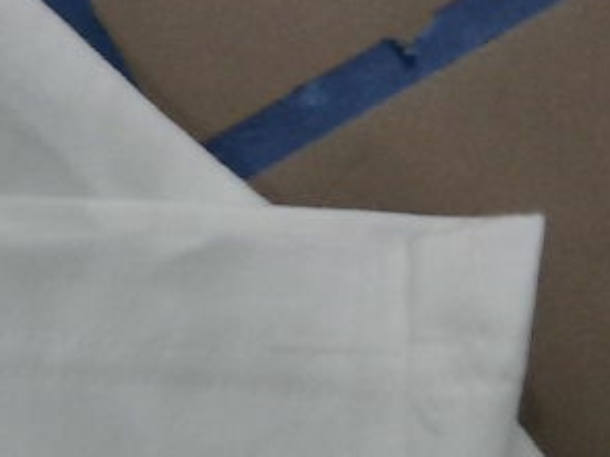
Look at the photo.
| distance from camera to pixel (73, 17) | 0.179 metres |
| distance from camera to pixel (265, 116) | 0.170 metres |
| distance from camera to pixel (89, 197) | 0.173 metres |
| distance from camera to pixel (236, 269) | 0.165 metres |
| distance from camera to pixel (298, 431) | 0.161 metres |
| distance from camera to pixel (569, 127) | 0.163 metres |
